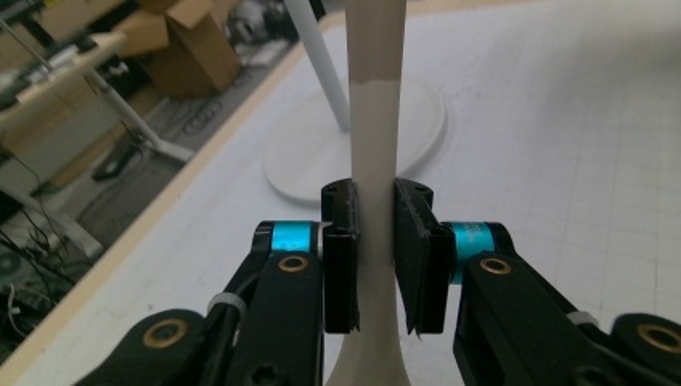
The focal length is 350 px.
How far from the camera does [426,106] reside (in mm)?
359

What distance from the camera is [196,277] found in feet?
1.09

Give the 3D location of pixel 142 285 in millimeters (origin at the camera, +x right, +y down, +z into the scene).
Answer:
(-202, 94, 352)

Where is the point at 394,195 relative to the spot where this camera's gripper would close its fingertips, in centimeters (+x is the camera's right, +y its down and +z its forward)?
(0.5, -0.7, -2.1)

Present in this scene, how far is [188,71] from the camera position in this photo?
2.08 meters

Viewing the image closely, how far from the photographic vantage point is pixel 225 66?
2146 mm

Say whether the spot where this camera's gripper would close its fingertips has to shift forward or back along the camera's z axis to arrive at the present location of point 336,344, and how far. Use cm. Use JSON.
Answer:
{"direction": "forward", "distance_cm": 13.1}

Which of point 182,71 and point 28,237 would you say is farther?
point 182,71

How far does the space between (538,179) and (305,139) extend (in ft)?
0.78

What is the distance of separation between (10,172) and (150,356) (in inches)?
75.27

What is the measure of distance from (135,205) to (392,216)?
74.00 inches

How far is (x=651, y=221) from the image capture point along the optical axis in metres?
0.22

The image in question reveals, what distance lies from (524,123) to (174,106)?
7.868 ft

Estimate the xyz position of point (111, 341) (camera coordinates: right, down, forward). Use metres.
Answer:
(-0.211, 0.137, 0.319)

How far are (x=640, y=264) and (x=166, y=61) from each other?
2377 millimetres

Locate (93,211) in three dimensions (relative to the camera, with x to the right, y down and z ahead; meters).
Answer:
(-1.269, 0.095, 1.779)

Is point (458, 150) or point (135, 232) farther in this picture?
point (135, 232)

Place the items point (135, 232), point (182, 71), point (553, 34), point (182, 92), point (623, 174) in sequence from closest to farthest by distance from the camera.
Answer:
point (623, 174) < point (553, 34) < point (135, 232) < point (182, 71) < point (182, 92)

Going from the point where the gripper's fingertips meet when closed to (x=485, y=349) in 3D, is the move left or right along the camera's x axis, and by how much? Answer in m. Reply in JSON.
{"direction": "right", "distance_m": 0.018}

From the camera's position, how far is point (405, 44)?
482 millimetres

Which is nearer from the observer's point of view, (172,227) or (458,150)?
(458,150)

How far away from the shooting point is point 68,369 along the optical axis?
1.032ft

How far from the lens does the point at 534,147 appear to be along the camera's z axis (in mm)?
292

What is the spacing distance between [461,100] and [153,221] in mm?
380

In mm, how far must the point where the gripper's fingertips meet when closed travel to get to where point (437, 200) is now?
192

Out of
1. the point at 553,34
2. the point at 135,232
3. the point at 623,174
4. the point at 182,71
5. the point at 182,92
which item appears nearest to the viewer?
the point at 623,174

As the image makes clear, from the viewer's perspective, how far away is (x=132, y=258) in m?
0.39
